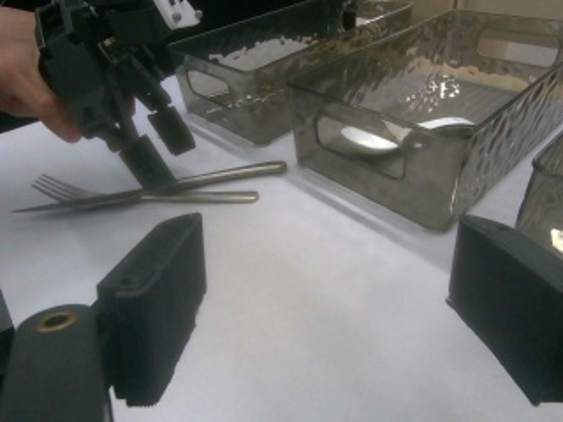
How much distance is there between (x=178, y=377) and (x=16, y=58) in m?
0.23

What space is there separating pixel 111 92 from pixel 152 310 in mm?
227

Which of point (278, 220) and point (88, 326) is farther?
point (278, 220)

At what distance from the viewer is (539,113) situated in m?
0.29

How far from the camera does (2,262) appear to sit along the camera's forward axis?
295mm

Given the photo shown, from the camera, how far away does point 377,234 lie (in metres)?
0.27

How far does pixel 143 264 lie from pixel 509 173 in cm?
31.3

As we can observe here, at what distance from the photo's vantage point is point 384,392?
0.608ft

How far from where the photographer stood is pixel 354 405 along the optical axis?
0.18 m

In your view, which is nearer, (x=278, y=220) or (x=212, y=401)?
(x=212, y=401)

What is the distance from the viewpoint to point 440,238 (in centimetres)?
25.9

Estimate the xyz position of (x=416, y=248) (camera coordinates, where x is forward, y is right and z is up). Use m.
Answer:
(0.255, 0.091, -0.026)

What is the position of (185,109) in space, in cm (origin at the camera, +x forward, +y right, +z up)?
(47.0, -11.7, 12.4)

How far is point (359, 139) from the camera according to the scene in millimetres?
321

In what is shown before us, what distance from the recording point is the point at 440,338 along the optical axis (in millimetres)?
203

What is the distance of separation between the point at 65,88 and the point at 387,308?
239mm
